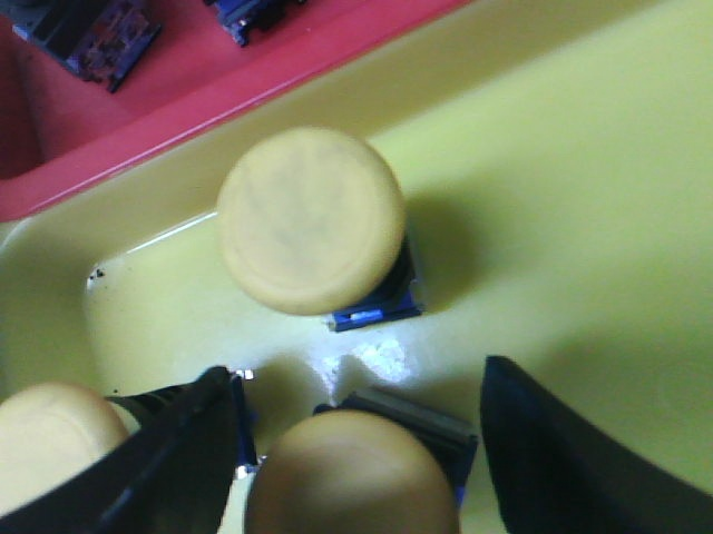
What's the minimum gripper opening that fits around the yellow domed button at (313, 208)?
37 millimeters

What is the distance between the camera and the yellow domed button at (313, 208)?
105 millimeters

